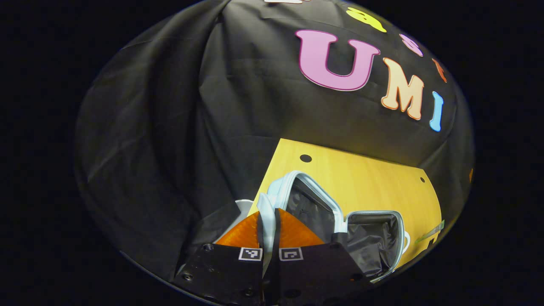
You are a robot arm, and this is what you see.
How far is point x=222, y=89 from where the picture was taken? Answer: 52.5 centimeters
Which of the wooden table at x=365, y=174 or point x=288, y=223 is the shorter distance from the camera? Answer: point x=288, y=223
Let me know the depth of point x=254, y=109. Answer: 60.7 centimeters
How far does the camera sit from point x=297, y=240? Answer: 8.0 centimeters
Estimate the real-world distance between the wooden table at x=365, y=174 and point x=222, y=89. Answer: 78.7 centimeters
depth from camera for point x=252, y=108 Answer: 60.2 centimeters
